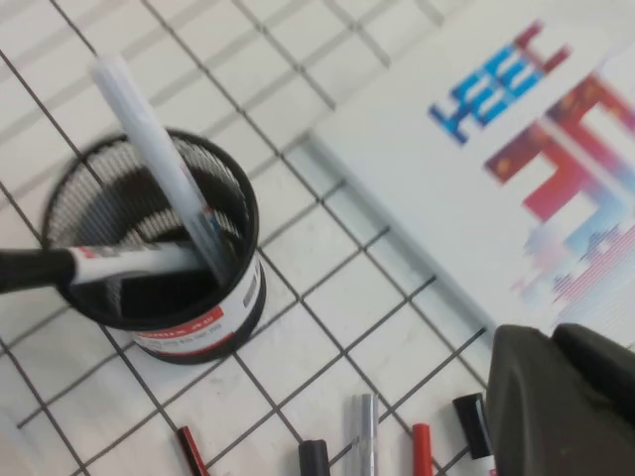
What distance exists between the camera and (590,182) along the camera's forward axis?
1.162 ft

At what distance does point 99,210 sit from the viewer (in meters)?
0.281

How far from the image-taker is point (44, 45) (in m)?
0.405

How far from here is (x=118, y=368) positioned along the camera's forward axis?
1.095ft

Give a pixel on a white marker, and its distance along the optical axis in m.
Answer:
(109, 263), 0.248 m

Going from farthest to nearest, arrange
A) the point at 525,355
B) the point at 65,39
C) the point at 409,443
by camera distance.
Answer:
the point at 65,39 → the point at 409,443 → the point at 525,355

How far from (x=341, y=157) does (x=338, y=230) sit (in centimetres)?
4.5

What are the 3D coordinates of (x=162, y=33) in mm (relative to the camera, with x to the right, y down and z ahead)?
(-101, -144, 409)

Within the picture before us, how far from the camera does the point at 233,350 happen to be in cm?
33.3

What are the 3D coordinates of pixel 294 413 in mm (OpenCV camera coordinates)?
(-9, 90, 324)

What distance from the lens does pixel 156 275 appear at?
0.917 ft

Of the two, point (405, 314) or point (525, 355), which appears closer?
point (525, 355)

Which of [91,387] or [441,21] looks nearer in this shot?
[91,387]

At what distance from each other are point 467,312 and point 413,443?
0.259ft

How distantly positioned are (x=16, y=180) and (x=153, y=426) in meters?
0.176

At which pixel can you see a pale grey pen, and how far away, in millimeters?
(159, 163), 251 millimeters

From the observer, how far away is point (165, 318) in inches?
9.78

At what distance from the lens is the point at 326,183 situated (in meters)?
0.369

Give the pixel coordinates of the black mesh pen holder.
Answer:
(149, 288)

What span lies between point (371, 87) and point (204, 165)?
151mm
